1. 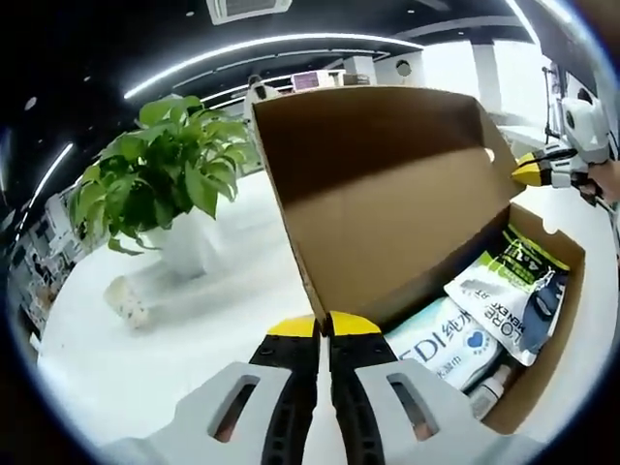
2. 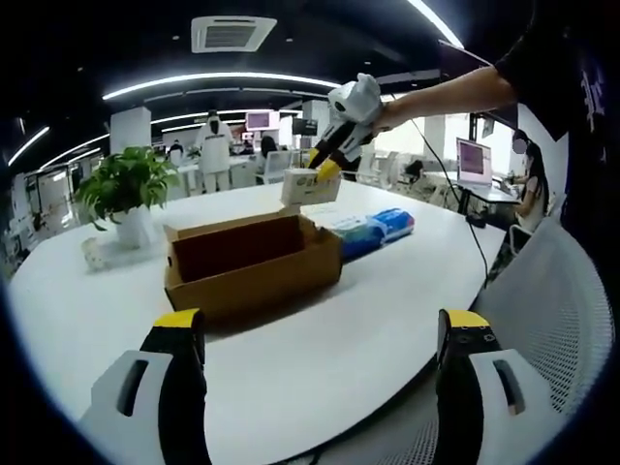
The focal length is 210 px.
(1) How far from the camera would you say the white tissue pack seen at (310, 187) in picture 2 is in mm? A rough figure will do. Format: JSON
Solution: {"estimate_mm": 357}
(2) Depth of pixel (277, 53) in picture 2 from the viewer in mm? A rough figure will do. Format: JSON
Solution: {"estimate_mm": 2881}
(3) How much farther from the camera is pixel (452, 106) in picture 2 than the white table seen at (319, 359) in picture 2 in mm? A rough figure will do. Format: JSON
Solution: {"estimate_mm": 41}
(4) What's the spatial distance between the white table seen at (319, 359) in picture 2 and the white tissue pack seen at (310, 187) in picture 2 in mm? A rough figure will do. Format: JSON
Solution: {"estimate_mm": 275}
